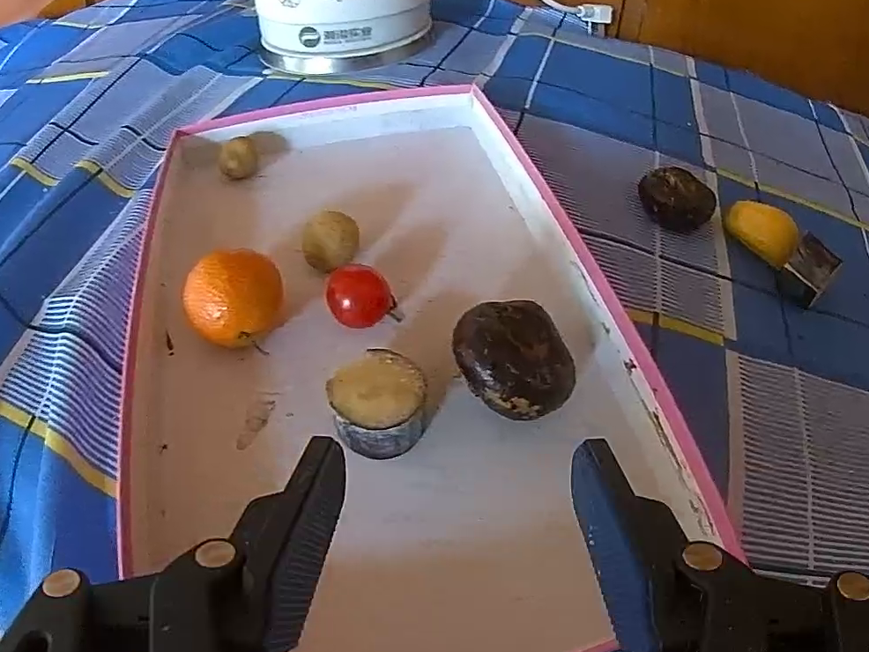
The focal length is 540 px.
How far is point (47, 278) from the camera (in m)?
0.234
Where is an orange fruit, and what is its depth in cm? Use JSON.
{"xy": [232, 294], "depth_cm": 19.2}
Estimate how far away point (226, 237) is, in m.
0.260
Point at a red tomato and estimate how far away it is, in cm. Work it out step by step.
Location: (360, 294)
Edges: (343, 266), (373, 325)
Apparent size = √((373 - 343)² + (325 - 266)²) = 66 px
True size ≈ 2.6 cm
Depth = focal length · true size / apparent size = 540 · 2.6 / 66 = 21.3 cm
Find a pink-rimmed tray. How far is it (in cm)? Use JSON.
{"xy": [457, 585], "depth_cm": 16.2}
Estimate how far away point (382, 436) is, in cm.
17.3
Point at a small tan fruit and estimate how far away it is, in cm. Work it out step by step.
Location: (330, 235)
Edges: (303, 251), (357, 227)
Apparent size = √((357 - 303)² + (251 - 227)²) = 59 px
True size ≈ 2.6 cm
Depth = focal length · true size / apparent size = 540 · 2.6 / 59 = 23.8 cm
